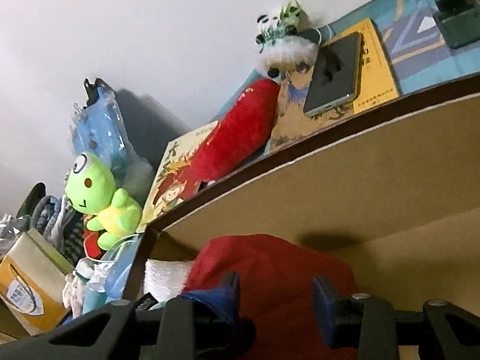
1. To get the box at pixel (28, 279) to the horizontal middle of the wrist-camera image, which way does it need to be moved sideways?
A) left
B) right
B) right
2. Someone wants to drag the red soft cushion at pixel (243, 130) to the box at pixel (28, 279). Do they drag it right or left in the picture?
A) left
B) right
A) left
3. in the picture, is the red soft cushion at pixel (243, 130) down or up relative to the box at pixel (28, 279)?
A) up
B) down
A) up
